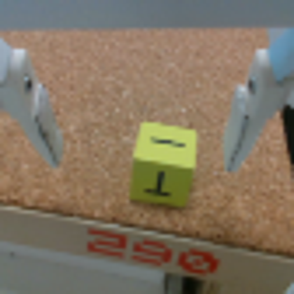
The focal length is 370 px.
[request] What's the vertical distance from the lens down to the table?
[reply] 7 in
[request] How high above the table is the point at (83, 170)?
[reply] 0 in
